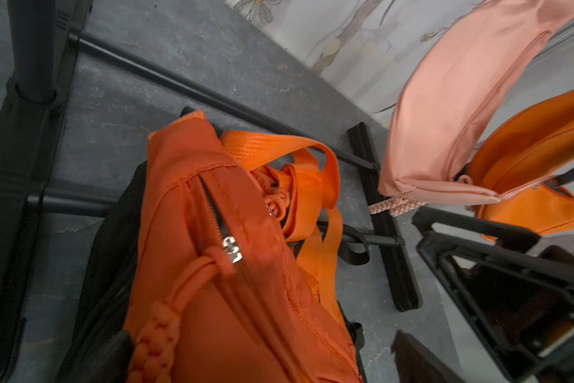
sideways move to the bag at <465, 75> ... Right by 8.2 inches
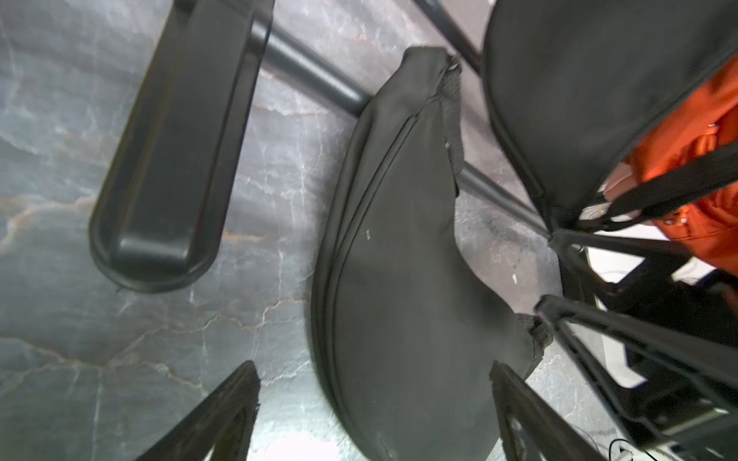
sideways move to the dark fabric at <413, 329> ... Right by 1.0 inches
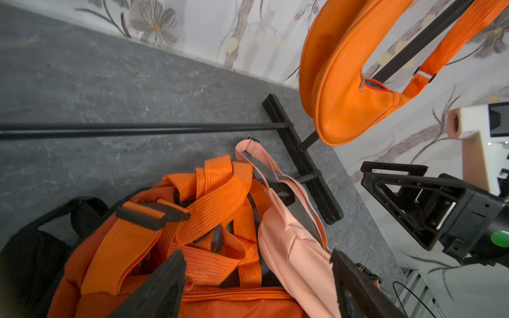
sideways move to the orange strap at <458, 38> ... Right by 9.3 inches
